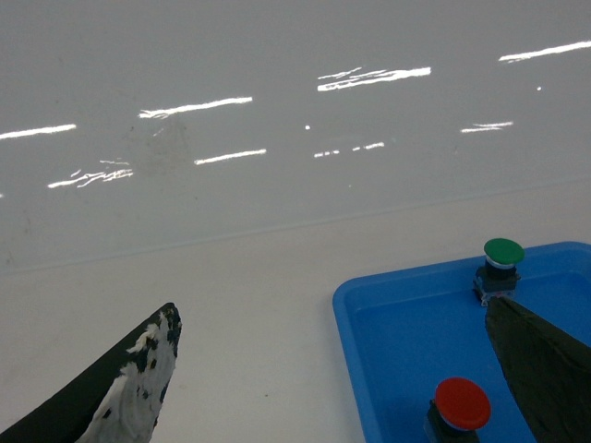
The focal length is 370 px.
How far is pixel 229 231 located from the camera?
61.0cm

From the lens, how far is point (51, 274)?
1.907ft

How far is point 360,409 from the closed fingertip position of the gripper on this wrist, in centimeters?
26.0

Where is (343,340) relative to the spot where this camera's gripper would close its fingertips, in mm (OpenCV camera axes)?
(31, 90, 279)

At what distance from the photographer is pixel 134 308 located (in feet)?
1.642

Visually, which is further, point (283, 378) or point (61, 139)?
point (61, 139)

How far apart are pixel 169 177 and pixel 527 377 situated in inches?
22.63

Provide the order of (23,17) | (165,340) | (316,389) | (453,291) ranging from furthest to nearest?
(23,17) > (453,291) > (316,389) > (165,340)

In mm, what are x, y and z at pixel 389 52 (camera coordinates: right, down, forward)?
(126, -268, 554)

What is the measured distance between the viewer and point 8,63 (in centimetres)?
52.0

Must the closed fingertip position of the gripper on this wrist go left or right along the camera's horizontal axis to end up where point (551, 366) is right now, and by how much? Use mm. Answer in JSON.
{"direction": "right", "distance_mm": 44}

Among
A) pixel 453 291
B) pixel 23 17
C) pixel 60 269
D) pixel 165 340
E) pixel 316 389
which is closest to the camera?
pixel 165 340

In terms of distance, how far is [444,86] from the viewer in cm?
57.5

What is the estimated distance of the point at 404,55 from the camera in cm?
55.7

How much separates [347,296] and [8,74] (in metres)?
0.564

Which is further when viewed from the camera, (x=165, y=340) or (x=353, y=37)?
(x=353, y=37)

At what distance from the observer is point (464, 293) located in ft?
1.463

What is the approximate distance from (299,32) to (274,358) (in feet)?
1.469

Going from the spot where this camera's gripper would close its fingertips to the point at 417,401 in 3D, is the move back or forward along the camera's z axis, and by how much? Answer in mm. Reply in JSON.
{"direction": "forward", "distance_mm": 249}

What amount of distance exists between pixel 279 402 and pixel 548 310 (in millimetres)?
312

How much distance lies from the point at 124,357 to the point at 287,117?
1.747ft

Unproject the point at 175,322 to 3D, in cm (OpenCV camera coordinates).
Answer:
(-3.4, 2.4, 9.7)

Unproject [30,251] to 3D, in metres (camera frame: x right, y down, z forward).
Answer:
(-0.442, 0.034, 0.595)

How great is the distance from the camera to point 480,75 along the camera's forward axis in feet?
1.884

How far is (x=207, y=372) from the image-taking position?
40.8 centimetres

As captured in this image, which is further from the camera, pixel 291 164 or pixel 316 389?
pixel 291 164

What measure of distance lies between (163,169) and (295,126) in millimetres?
216
